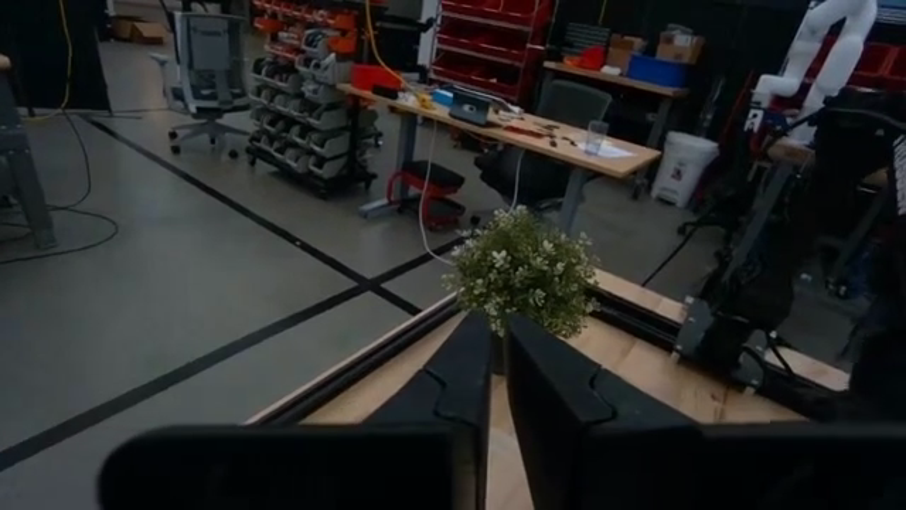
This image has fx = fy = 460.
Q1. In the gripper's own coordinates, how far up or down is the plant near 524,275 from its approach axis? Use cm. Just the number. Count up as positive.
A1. -14.2

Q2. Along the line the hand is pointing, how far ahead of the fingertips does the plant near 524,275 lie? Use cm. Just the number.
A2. 39.2

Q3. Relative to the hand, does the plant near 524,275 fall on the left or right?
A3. right

